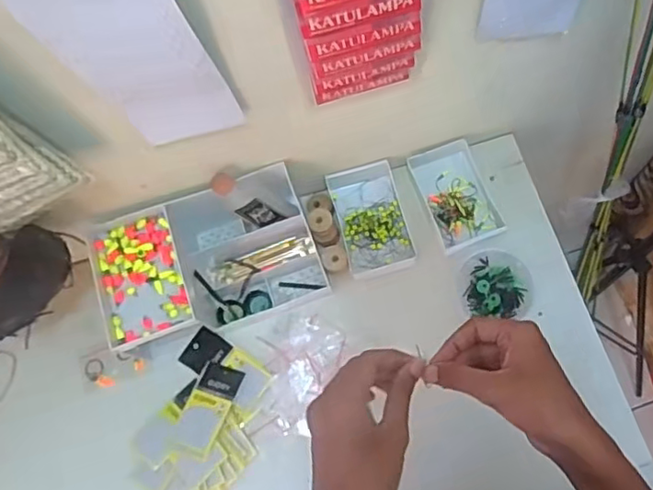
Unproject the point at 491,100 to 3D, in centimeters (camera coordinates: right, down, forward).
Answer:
(20.4, -17.7, 70.2)

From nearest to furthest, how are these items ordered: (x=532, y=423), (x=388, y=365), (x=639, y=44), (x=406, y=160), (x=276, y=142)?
1. (x=532, y=423)
2. (x=388, y=365)
3. (x=639, y=44)
4. (x=276, y=142)
5. (x=406, y=160)

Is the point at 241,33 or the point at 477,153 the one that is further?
the point at 477,153

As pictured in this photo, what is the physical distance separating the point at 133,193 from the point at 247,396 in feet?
0.860

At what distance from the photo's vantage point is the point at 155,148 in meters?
0.617

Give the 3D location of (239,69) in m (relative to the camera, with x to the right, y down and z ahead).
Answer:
(-0.072, -0.156, 0.549)

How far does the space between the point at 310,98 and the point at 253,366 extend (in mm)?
327

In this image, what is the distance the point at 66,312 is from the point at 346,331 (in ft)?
1.150

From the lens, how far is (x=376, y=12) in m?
0.472

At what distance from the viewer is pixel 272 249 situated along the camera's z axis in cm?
78.2

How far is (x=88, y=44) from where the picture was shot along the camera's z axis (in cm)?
45.9

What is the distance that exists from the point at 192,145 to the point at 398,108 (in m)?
0.224

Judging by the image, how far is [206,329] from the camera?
0.758 meters

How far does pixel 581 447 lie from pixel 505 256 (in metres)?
0.329

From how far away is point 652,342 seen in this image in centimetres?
127.8

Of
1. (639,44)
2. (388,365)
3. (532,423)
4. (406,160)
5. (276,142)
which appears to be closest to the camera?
(532,423)

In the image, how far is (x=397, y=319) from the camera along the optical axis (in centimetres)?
72.1

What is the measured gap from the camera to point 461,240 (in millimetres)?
750

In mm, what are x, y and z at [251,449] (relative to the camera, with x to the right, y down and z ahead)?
(-77, 229, 710)

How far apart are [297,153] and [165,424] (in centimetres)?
34.2

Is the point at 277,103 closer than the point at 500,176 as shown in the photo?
Yes

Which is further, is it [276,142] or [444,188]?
[444,188]

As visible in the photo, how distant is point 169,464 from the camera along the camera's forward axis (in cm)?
70.6
